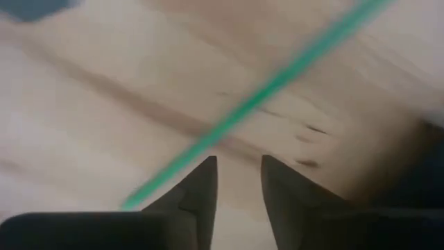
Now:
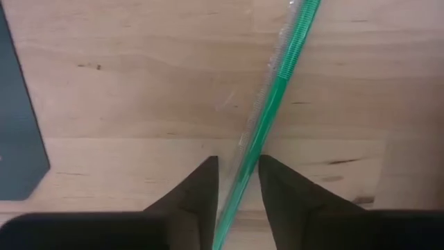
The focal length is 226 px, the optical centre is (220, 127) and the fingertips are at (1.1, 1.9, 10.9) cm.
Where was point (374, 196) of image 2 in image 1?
[323, 163]
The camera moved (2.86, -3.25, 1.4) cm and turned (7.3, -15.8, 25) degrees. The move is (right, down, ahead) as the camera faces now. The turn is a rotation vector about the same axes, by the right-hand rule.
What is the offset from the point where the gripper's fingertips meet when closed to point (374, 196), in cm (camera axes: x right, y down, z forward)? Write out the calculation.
Match in image 1: (323, 163)
Lens distortion: small
Without the rotation = (323, 163) rotated by (-7.3, 15.8, -25) degrees = (427, 129)
Parallax in y = 129 - 196 = -67 px
Pixels from centre = 129 - 127 = 2 px
Depth = (focal length · move down - pixels from centre · move ahead) / parallax = (226 · (-3.25) - 2 · 1.4) / (-67) = (-734.5 - 2.8) / (-67) = -737.3 / (-67) = 11.0 cm
Right of the camera = (x - centre x) · depth / focal length = (374 - 220) · 11.0 / 226 = 7.5 cm
Down from the camera = (y - centre y) · depth / focal length = (196 - 127) · 11.0 / 226 = 3.4 cm
Offset = (right, down, depth) - fingertips = (7.5, 3.4, 11.0) - (1.1, 1.9, 10.9) = (6.4, 1.5, 0.1) cm
Between the fingers? no
